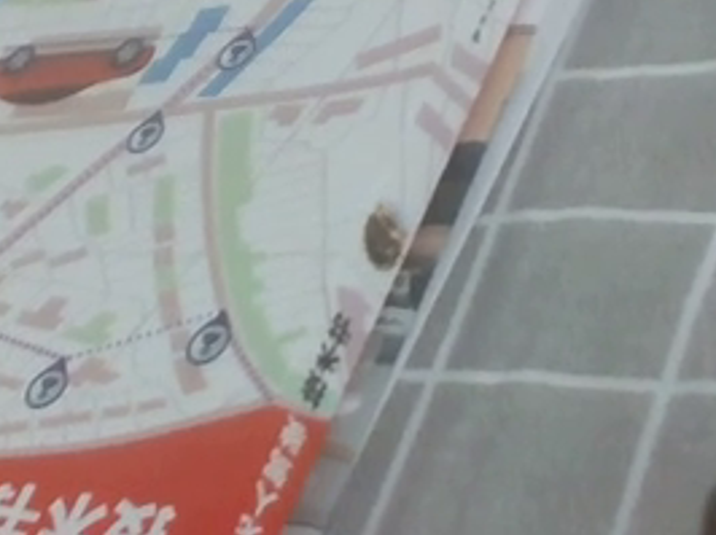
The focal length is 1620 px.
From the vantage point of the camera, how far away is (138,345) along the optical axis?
0.332m

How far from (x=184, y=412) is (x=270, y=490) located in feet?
0.090

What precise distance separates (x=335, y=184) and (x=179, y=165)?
1.82 inches

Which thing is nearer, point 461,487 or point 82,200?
point 461,487

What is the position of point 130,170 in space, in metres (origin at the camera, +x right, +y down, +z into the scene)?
(-0.052, -0.022, 0.372)

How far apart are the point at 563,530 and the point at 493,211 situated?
81 mm

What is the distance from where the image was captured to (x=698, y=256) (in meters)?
0.305

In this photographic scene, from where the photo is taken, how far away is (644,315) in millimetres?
301

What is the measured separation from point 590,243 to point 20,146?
0.155 metres

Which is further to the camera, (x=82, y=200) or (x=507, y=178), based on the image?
(x=82, y=200)

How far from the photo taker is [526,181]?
13.31 inches

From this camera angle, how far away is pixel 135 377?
1.070 feet

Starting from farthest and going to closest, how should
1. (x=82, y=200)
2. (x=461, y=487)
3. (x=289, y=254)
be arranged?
(x=82, y=200) > (x=289, y=254) > (x=461, y=487)

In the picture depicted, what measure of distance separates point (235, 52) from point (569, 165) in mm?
91

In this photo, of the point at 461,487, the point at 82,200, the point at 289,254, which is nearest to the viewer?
the point at 461,487

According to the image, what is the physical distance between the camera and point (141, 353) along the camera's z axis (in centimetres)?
33.0

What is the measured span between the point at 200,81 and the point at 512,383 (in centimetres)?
11.9

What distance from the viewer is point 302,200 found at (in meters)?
0.337

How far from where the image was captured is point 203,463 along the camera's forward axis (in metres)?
0.303

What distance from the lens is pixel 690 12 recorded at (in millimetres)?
347

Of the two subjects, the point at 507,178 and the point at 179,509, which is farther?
the point at 507,178

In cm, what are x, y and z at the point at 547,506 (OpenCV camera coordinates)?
(3.3, 4.2, 28.4)

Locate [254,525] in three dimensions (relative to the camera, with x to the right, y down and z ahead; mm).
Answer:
(-19, 47, 294)
